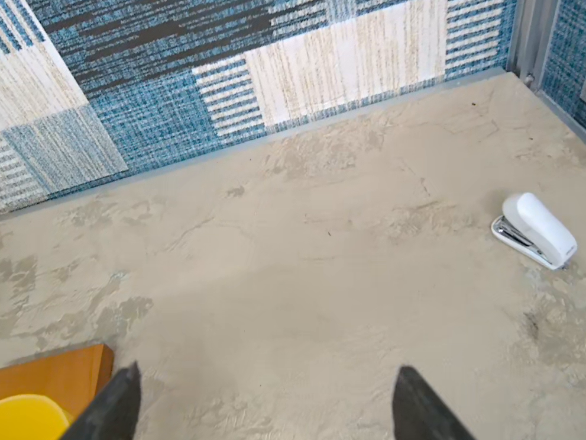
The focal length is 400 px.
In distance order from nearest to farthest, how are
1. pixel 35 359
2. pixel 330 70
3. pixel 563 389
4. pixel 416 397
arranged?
pixel 416 397 < pixel 563 389 < pixel 35 359 < pixel 330 70

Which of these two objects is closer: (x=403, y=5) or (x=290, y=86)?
(x=403, y=5)

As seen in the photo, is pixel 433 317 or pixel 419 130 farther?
pixel 419 130

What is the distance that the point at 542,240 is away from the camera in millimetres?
343

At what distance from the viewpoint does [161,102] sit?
1.660 ft

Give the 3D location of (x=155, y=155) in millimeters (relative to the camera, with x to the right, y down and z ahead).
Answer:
(-202, -89, 562)

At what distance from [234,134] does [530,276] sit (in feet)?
1.25

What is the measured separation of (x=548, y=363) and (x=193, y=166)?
41.6 centimetres

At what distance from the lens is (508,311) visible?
0.35 metres

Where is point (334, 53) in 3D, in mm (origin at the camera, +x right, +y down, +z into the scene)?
(53, -202, 499)

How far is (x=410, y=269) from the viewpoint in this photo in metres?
0.38

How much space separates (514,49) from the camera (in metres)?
0.52

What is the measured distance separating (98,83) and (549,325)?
20.45 inches

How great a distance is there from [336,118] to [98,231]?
341mm

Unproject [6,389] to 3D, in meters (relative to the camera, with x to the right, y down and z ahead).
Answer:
(-0.263, 0.144, 0.367)

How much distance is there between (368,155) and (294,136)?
0.11 meters

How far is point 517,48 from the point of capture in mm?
516

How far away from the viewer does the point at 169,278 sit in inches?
16.93

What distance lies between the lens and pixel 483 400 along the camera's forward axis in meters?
0.32

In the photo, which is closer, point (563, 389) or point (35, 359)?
point (563, 389)

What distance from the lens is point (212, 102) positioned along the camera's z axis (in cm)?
51.8

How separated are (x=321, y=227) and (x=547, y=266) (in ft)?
0.65

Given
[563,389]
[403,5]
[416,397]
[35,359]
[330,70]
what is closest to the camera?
[416,397]
